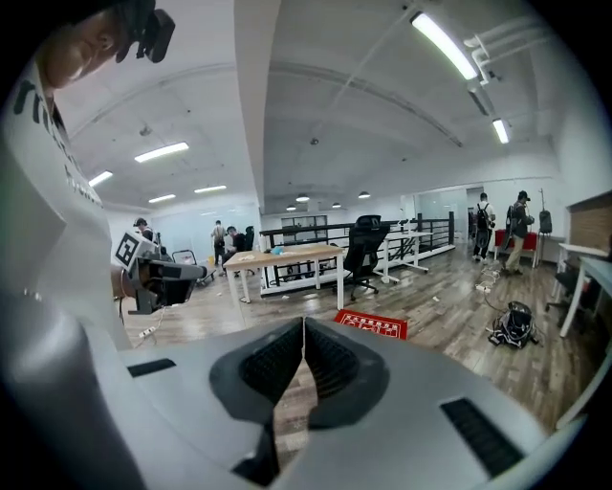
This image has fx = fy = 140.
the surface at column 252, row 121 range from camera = 1.11m
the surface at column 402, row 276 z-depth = 2.35m
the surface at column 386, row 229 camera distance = 1.51m
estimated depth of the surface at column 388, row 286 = 2.04m
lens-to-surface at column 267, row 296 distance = 2.11m
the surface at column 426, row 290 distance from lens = 1.70m
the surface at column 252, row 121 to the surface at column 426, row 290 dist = 3.01m
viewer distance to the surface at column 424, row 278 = 2.09m
